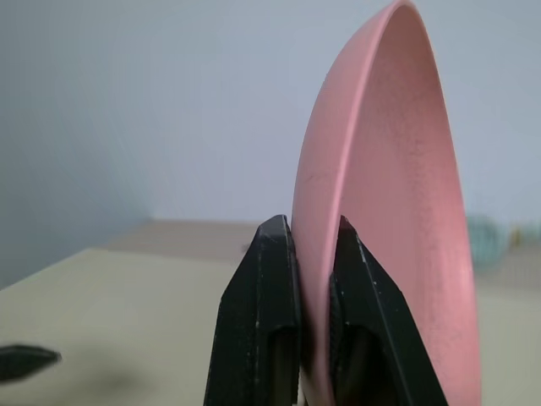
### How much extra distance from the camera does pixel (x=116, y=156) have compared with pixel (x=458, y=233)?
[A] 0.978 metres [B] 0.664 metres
B

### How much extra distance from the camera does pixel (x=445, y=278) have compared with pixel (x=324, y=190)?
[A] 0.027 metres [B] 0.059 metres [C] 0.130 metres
C

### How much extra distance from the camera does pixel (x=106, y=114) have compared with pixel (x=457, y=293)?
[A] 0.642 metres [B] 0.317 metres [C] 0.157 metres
A

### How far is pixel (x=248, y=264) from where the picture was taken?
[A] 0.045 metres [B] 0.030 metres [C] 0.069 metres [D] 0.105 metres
C

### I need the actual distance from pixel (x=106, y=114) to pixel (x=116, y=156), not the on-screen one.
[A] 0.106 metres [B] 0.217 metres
A

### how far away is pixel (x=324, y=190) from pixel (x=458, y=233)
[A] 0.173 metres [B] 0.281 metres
A

